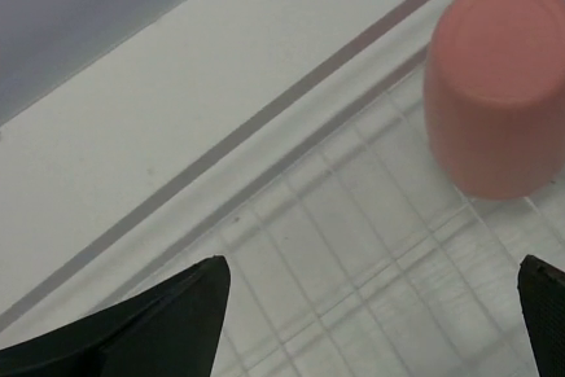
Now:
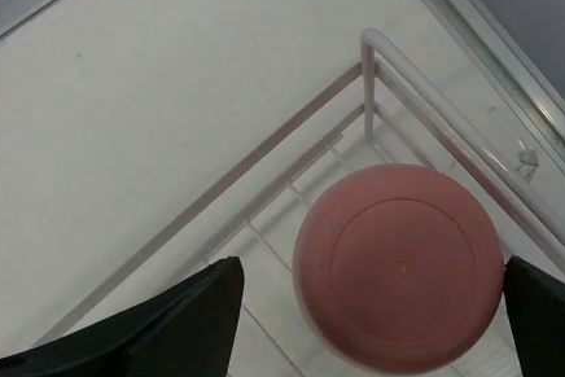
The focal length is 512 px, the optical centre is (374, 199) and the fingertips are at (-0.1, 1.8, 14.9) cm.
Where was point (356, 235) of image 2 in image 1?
[467, 32]
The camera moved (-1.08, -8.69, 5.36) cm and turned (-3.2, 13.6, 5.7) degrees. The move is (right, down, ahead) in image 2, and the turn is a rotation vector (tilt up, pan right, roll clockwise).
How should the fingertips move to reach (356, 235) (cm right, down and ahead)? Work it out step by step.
In image 1: (467, 32)
Lens distortion: small
Without the rotation = (467, 32) rotated by (3.2, -13.6, -5.7) degrees = (327, -1)
Disparity in y = -1 - 235 = -236 px
Pixels from centre = -1 - 199 = -200 px
Depth = (focal length · move down - pixels from centre · move ahead) / disparity = (512 · (-8.69) - (-200) · 5.36) / (-236) = (-4449.28 - (-1072)) / (-236) = -3377.28 / (-236) = 14.3 cm
Right of the camera = (x - centre x) · depth / focal length = (356 - 374) · 14.3 / 512 = -0.5 cm
Down from the camera = (y - centre y) · depth / focal length = (235 - 199) · 14.3 / 512 = 1.0 cm
From the fingertips = (right, down, depth) - fingertips = (-0.5, 1.0, 14.3) - (-0.1, 1.8, 14.9) = (-0.4, -0.8, -0.6) cm
Would the fingertips close on that exact spot? yes
